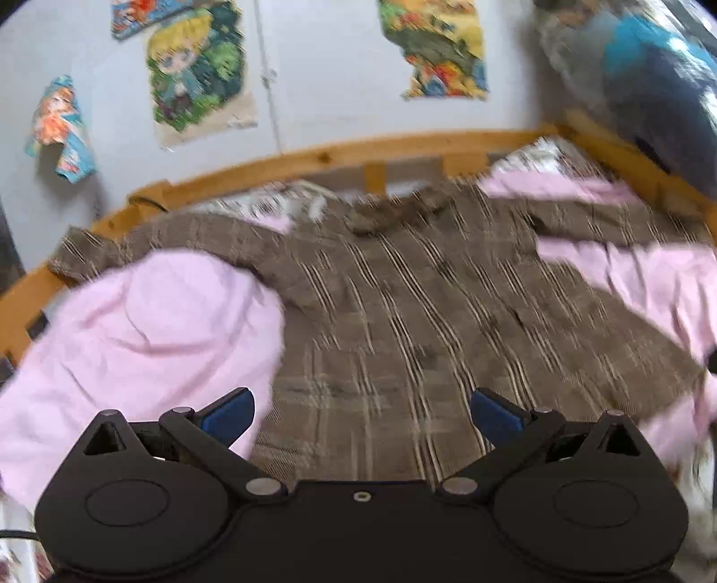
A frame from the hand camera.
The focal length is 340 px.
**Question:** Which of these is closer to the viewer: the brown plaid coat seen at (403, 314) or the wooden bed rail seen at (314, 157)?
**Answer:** the brown plaid coat

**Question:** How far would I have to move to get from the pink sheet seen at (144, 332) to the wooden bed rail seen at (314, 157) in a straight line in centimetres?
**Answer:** 53.5 centimeters

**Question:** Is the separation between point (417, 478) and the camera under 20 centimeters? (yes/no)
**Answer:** no

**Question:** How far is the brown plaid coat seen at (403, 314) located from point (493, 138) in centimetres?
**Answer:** 57.6 centimeters

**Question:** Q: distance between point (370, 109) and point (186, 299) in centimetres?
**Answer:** 61.8 centimeters

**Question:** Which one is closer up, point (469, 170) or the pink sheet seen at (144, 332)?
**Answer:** the pink sheet seen at (144, 332)

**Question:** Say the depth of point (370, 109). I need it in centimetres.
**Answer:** 71.5 centimeters

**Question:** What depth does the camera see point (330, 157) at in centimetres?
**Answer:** 70.4 centimeters

